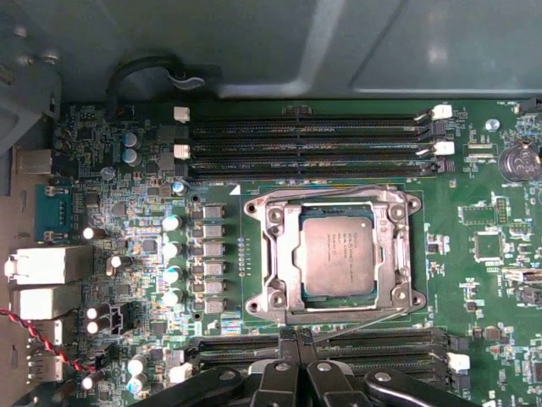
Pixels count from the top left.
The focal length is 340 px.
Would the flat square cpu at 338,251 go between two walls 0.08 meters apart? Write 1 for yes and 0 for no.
1
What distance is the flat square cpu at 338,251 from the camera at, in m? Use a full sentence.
From the viewpoint of this photo, the flat square cpu at 338,251 is 0.185 meters away.
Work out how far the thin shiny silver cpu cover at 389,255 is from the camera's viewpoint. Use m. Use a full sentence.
From the viewpoint of this photo, the thin shiny silver cpu cover at 389,255 is 0.187 meters away.
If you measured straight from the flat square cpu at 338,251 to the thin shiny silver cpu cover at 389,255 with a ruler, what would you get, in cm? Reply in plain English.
Straight-line distance, the flat square cpu at 338,251 to the thin shiny silver cpu cover at 389,255: 2.9 centimeters.
